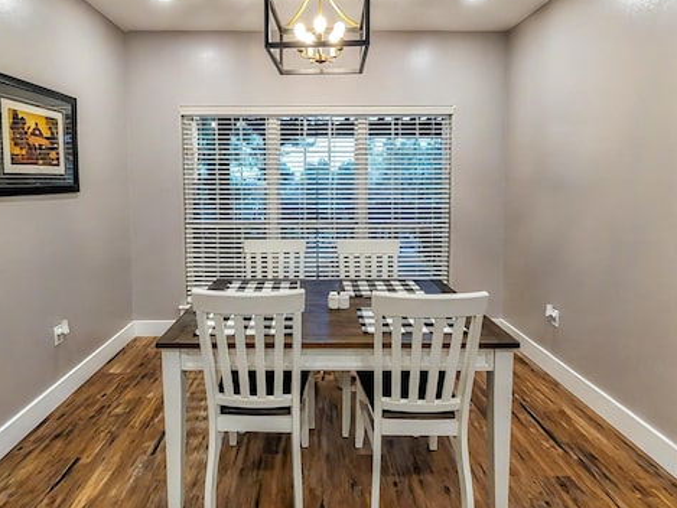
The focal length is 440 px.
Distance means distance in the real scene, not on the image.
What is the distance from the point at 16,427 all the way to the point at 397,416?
212 centimetres

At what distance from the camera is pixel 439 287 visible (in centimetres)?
293

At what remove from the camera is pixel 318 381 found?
338 cm

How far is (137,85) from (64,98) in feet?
3.57

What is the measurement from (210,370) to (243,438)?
99 cm

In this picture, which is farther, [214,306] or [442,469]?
[442,469]

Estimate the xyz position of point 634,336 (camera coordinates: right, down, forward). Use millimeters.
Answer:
(1647, 454, 2645)

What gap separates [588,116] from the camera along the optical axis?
2.94 meters

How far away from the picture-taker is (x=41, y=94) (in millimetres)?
2537

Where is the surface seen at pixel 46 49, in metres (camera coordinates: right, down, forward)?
(-1.86, -1.30, 2.62)

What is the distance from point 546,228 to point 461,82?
150 cm

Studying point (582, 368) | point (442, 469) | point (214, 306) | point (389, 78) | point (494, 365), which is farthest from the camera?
point (389, 78)

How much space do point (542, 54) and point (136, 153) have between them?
11.5 feet

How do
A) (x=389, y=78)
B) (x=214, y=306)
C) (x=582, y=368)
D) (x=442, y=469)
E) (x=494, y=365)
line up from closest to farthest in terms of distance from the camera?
(x=214, y=306) → (x=494, y=365) → (x=442, y=469) → (x=582, y=368) → (x=389, y=78)

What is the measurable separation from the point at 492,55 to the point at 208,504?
4000mm

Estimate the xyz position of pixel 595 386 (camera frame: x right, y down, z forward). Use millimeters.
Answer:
(1615, 824, 2998)

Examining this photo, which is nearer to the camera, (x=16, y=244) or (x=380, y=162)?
(x=16, y=244)

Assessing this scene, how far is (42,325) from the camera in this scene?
2.69 m

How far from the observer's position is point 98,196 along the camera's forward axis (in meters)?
3.37

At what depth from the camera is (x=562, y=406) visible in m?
3.07

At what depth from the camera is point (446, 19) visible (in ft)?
11.8

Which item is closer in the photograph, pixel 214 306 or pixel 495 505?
pixel 214 306

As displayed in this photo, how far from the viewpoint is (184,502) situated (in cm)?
206
